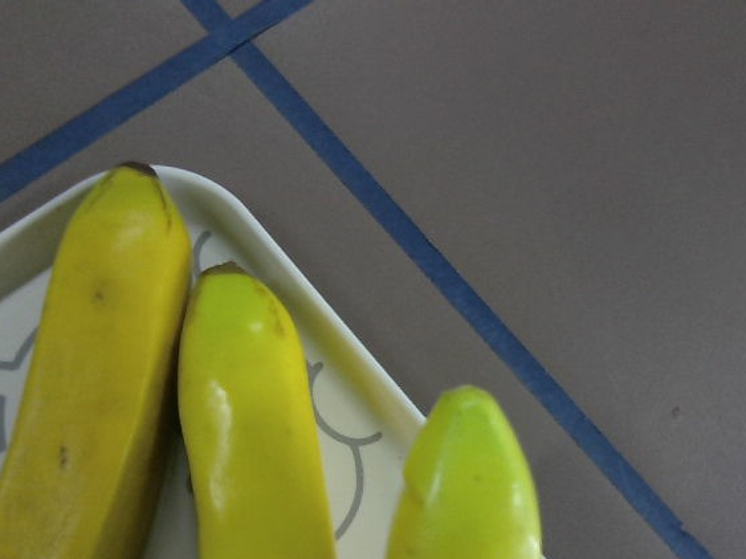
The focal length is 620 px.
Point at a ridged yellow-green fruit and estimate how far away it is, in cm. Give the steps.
Position in the image: (68, 515)
Edge pixels: (24, 388), (167, 428)
Apparent span = sqrt((167 - 24)**2 + (428 - 388)**2) = 148 px
True span ~ 3.5 cm
Distance from the camera = focal length * true span / apparent span = 620 * 3.5 / 148 = 14.7 cm
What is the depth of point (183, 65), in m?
0.206
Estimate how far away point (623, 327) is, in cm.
22.7
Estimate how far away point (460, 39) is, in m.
0.234
